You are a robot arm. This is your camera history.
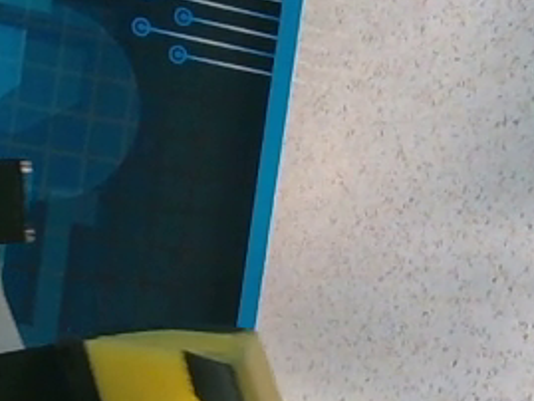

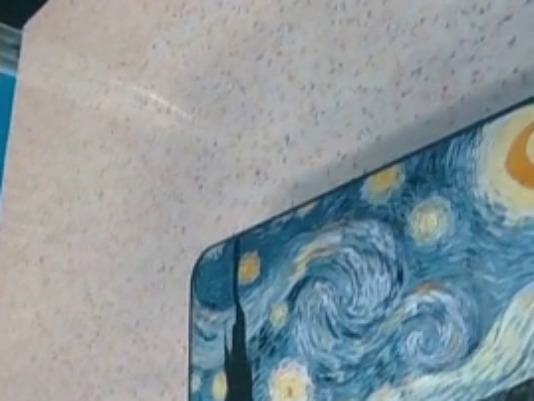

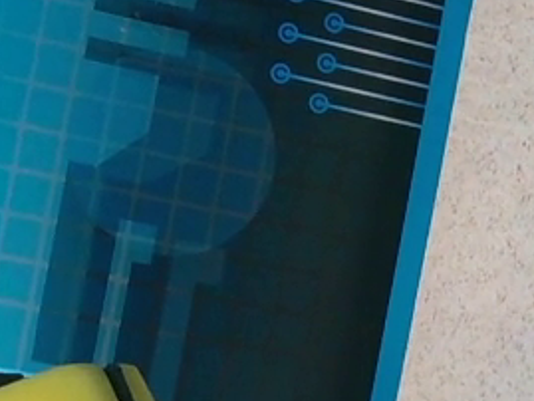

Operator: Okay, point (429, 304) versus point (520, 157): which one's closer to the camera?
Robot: point (520, 157)
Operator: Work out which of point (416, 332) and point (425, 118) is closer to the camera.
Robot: point (416, 332)
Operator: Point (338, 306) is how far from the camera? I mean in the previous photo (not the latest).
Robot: 25.7 centimetres
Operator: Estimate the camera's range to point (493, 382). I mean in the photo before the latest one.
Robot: 20.7 centimetres
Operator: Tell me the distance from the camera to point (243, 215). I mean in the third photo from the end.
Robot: 77.9 centimetres
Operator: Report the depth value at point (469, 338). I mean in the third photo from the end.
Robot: 40.1 centimetres
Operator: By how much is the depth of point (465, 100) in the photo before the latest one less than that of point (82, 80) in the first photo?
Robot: 39.1 centimetres
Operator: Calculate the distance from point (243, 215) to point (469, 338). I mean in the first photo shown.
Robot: 40.3 centimetres
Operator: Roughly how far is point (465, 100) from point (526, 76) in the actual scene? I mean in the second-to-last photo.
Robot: 2.8 centimetres
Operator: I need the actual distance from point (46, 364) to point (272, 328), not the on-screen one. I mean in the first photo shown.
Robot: 47.9 centimetres
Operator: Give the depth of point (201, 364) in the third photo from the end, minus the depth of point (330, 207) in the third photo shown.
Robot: -56.6 centimetres
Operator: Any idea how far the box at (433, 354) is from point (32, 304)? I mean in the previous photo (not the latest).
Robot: 48.4 centimetres
